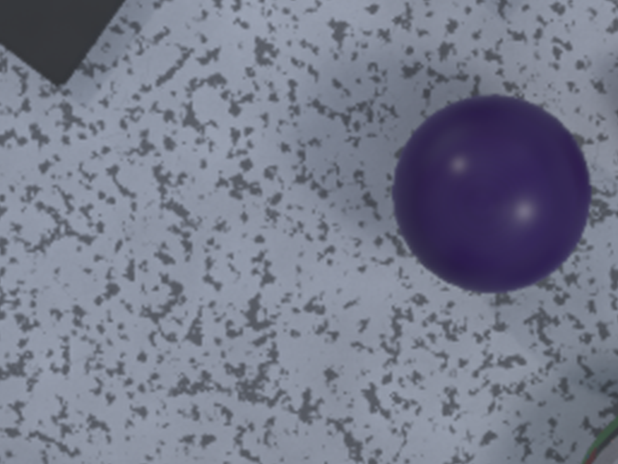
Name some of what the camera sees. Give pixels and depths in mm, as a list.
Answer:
- ball [491,193]: 431 mm

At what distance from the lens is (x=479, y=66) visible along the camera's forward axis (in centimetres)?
48.4

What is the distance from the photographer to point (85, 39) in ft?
1.636

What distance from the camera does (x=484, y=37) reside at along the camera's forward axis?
18.99 inches

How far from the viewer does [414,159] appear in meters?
0.445
